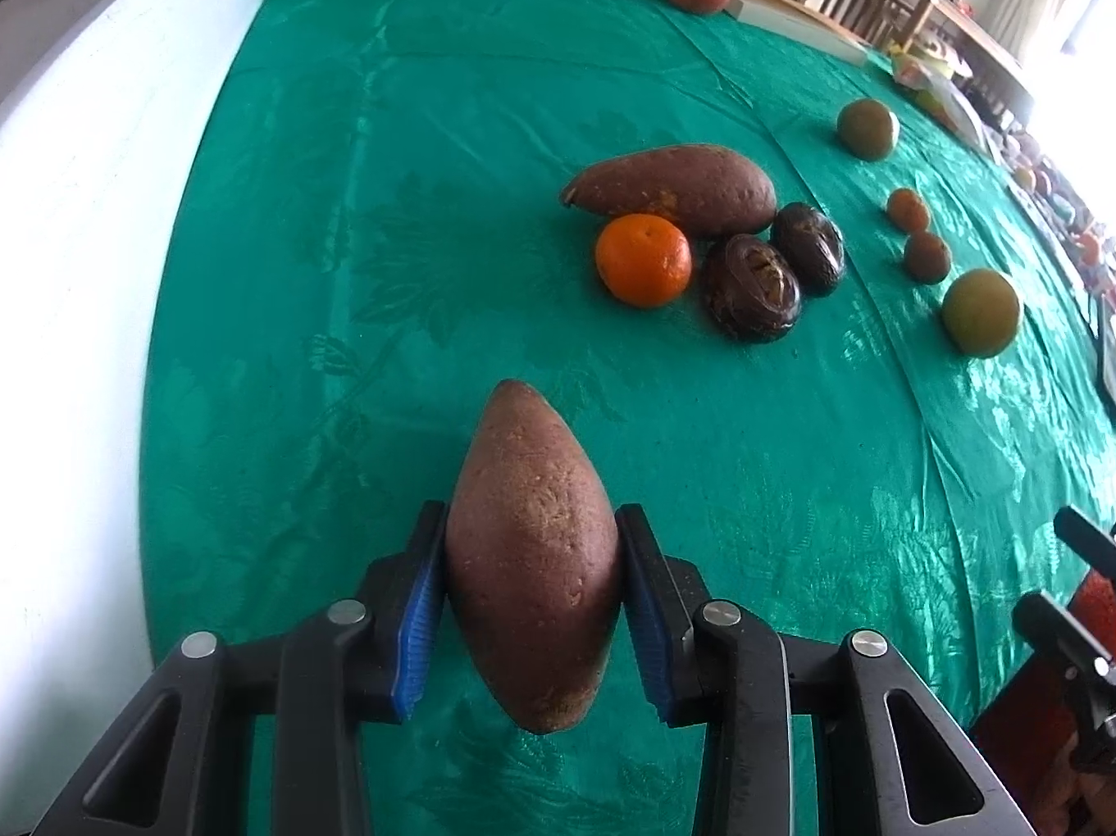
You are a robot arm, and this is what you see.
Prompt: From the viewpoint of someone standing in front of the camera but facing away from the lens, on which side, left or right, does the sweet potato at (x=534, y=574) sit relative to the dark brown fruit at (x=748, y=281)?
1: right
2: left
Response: 2: left

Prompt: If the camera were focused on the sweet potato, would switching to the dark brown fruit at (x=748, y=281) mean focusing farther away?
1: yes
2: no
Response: 1: yes

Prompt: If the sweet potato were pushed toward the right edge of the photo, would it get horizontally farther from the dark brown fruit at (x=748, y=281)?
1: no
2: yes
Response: 1: no

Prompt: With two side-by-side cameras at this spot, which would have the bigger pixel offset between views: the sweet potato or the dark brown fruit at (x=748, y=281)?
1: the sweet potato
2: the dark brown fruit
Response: 1: the sweet potato

